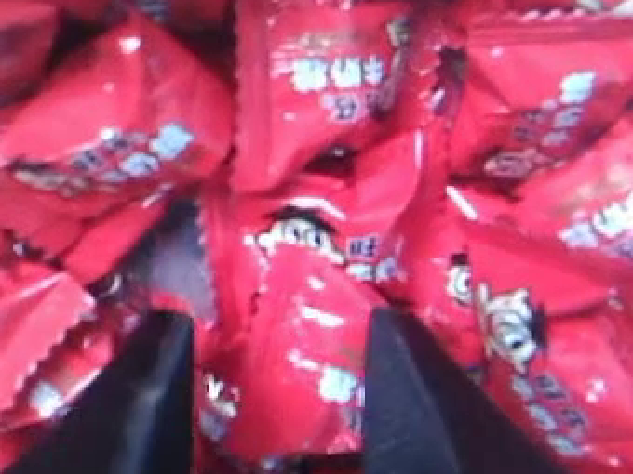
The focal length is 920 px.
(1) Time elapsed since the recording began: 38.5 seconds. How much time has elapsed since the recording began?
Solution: 38.5 seconds
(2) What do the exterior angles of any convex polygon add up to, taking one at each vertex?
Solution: They add up to 360 degrees.
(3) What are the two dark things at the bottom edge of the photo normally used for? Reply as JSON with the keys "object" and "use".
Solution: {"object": "gripper fingers", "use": "grasping and holding objects"}
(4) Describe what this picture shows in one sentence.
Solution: A pile of shiny red wrapped candies with white lettering and cartoon faces fills the view, with two dark gripper fingers reaching in from the bottom.
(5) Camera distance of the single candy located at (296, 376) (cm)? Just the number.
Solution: 12.8
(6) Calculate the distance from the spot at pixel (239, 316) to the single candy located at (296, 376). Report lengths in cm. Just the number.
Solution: 1.2
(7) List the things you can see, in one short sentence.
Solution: I can see many red wrapped candies and two dark gripper fingers.
